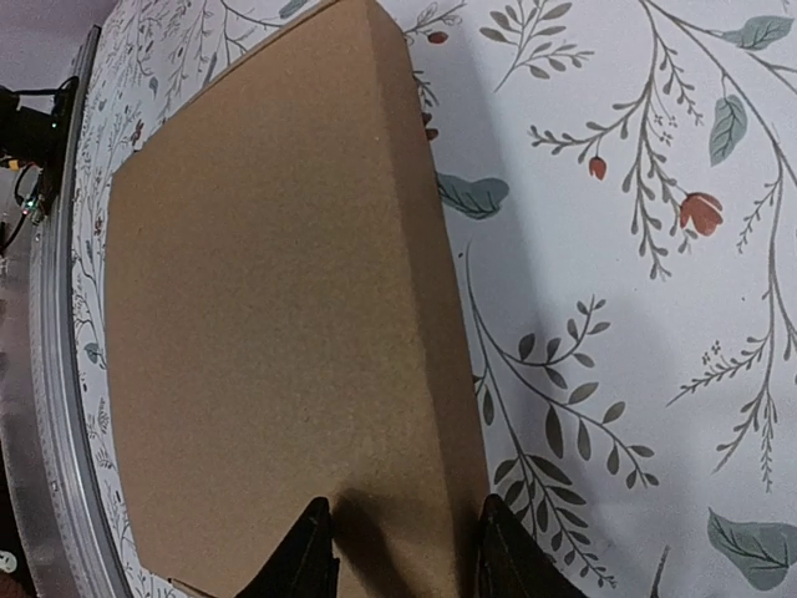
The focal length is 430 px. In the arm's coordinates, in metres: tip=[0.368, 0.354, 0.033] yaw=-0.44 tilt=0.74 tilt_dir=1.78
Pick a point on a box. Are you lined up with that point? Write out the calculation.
Box: pixel (289, 366)
Going straight down, the gripper lands at: (405, 515)
Error right in the image ≈ -0.026 m
Error up in the image ≈ 0.037 m
Image right, in the arm's axes = (cos(yaw), sin(yaw)) = (cos(-0.44), sin(-0.44)) = (0.905, -0.426)
Image up, in the arm's axes = (-sin(yaw), cos(yaw)) = (0.426, 0.905)
Move = error right · image right + error up · image up = -0.026 · (0.905, -0.426) + 0.037 · (0.426, 0.905) = (-0.008, 0.045) m
New position = tip + move = (0.368, 0.354) + (-0.008, 0.045) = (0.360, 0.399) m
Distance to move = √((-0.008)² + 0.045²) = 0.046 m
Lined up (within 0.02 m)? 0.046 ≥ 0.02, so no
